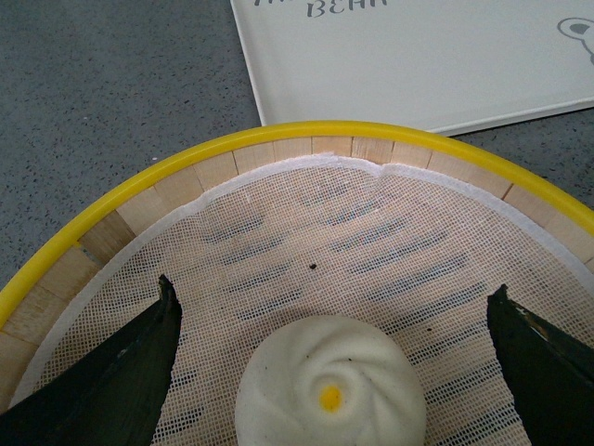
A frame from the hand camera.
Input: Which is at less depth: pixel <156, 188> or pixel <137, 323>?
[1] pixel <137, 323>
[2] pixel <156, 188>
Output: [1] pixel <137, 323>
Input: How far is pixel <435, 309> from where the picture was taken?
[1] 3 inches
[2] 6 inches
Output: [2] 6 inches
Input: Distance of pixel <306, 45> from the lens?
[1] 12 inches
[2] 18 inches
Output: [1] 12 inches
